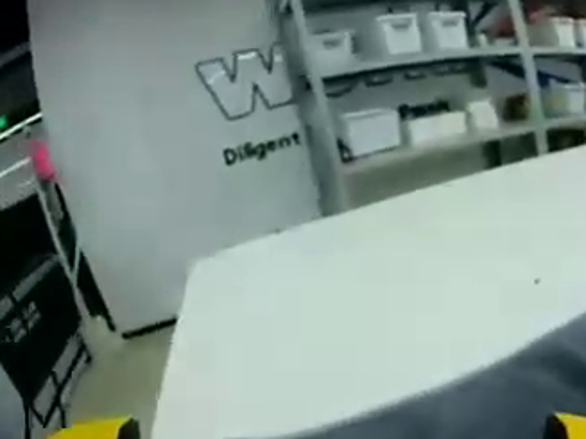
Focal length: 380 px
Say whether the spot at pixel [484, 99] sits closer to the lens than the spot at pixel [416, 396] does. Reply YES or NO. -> NO
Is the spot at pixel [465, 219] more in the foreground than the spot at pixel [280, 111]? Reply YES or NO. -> YES
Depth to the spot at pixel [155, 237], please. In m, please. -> I'd say 2.40 m.
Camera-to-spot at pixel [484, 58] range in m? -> 2.62 m, roughly.
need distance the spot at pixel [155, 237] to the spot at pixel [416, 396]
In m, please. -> roughly 2.34 m
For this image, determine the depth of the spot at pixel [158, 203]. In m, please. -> 2.39 m.
